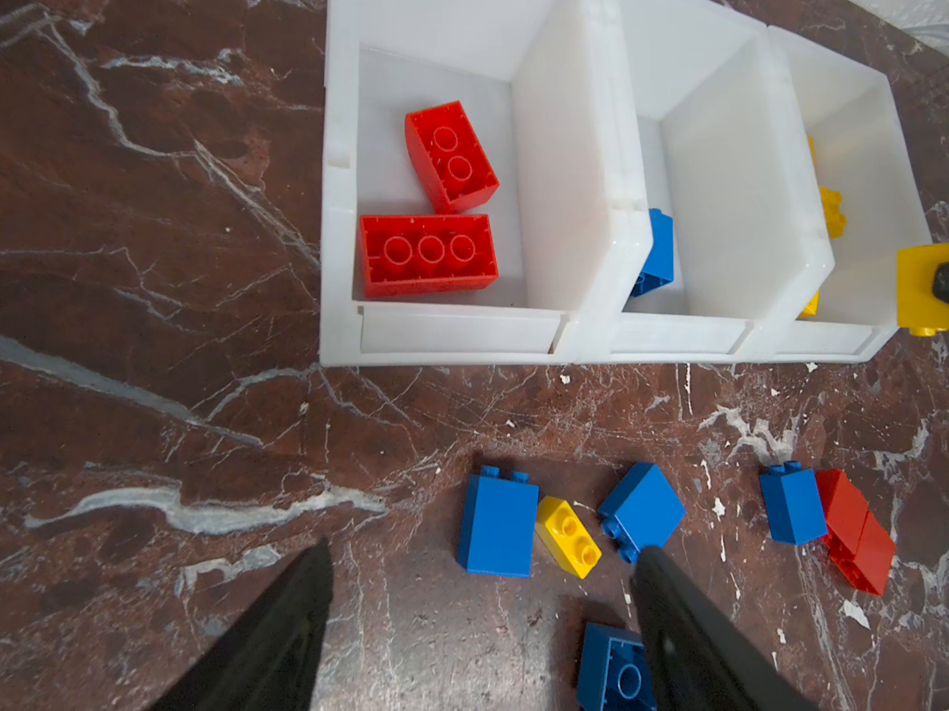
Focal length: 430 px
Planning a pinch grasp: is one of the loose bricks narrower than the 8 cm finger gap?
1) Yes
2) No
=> 1
